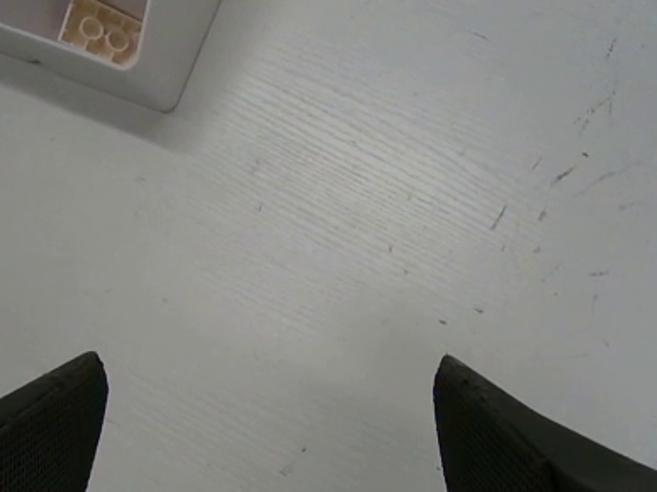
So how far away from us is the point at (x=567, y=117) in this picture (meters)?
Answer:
0.401 m
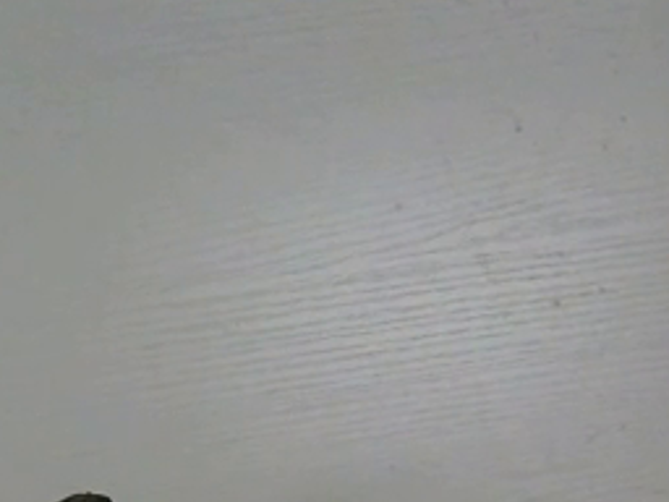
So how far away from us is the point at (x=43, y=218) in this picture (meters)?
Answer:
0.423 m
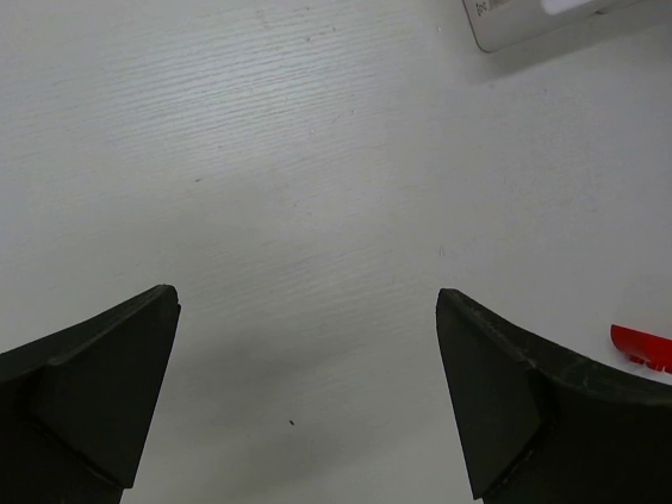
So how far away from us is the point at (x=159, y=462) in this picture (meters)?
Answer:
0.308 m
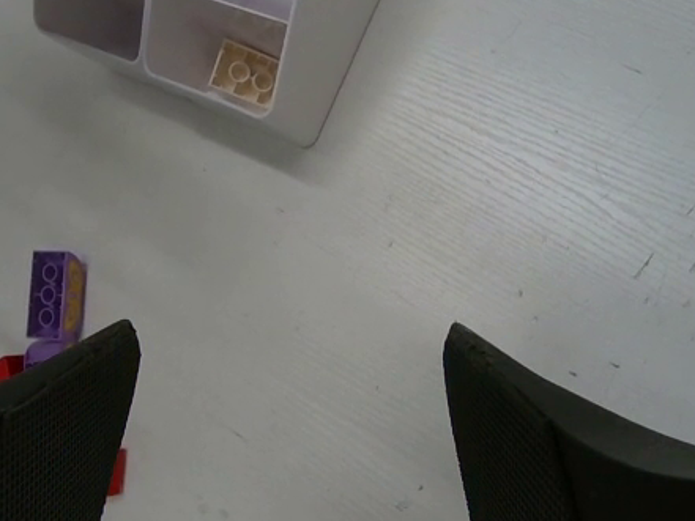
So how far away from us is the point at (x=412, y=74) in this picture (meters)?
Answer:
0.389 m
